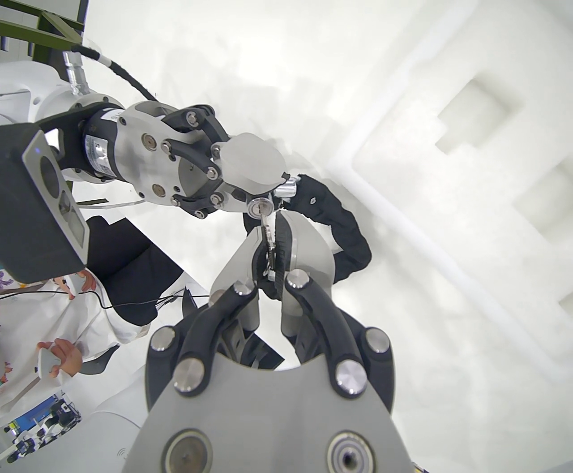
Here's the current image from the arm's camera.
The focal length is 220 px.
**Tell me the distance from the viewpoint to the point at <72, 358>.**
about 58.8 centimetres

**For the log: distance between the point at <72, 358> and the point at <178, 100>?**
about 78.5 centimetres

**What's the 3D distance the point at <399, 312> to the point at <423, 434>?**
about 21.6 centimetres

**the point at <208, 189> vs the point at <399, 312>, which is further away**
the point at <399, 312>

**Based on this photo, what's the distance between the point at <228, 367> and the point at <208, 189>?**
about 14.6 centimetres

